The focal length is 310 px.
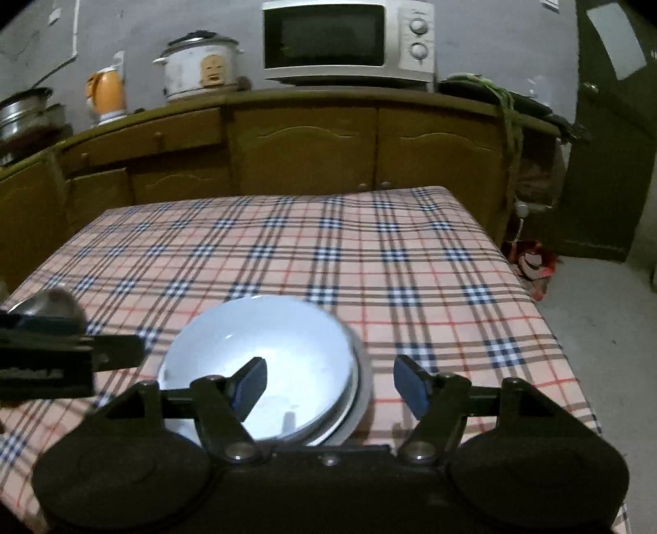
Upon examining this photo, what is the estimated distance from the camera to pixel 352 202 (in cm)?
61.1

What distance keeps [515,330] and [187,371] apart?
13.06 inches

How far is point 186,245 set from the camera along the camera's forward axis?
1.566ft

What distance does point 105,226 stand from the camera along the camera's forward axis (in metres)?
0.566

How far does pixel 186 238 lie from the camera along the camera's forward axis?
1.644ft

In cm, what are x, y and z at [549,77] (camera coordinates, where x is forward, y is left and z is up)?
(80.8, -94.0, 90.3)

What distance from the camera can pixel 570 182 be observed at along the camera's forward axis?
3.588ft

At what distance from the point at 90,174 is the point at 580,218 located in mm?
2231

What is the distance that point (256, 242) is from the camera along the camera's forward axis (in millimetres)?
483

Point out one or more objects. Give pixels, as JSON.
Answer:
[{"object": "shallow steel plate", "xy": [364, 394]}, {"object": "white round bowl", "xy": [263, 353]}]

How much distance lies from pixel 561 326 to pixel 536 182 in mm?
560

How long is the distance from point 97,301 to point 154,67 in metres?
1.257

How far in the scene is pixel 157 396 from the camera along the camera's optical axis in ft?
0.242

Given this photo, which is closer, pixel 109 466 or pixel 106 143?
pixel 109 466

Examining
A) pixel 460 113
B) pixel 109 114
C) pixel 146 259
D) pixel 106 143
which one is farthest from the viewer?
pixel 109 114

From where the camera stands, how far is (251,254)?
1.482ft

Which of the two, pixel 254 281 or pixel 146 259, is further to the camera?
pixel 146 259

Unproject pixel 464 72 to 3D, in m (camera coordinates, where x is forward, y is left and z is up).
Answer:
(0.894, -0.532, 0.850)
